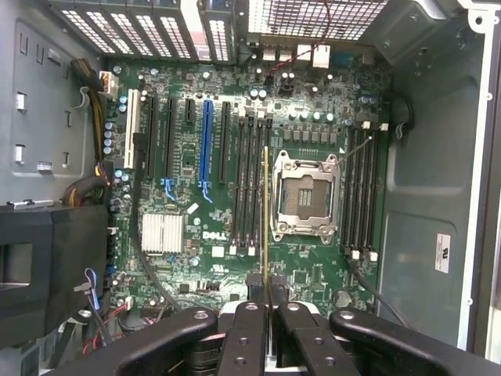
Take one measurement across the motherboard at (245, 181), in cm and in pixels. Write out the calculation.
True size ~ 30.4 cm
Edge pixels: (114, 178), (382, 185)
Size in pixels = sqrt((382 - 114)**2 + (185 - 178)**2) = 268 px
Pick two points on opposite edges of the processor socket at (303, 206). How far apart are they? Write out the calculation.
True size ~ 8.3 cm
Edge pixels: (302, 234), (307, 161)
Size in pixels = sqrt((307 - 302)**2 + (234 - 161)**2) = 73 px
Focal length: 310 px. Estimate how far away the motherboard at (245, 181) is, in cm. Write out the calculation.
Distance from the camera = focal length * true size / size in pixels = 310 * 30.4 / 268 = 35.2 cm
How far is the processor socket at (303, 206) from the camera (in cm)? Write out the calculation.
Distance from the camera = focal length * true size / size in pixels = 310 * 8.3 / 73 = 35.2 cm
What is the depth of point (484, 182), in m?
0.20
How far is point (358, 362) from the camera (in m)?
0.10
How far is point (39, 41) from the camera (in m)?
0.24
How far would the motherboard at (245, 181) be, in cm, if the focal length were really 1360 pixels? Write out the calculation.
Distance from the camera = focal length * true size / size in pixels = 1360 * 30.4 / 268 = 154.3 cm
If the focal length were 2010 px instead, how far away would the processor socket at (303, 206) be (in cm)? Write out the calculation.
Distance from the camera = focal length * true size / size in pixels = 2010 * 8.3 / 73 = 228.5 cm
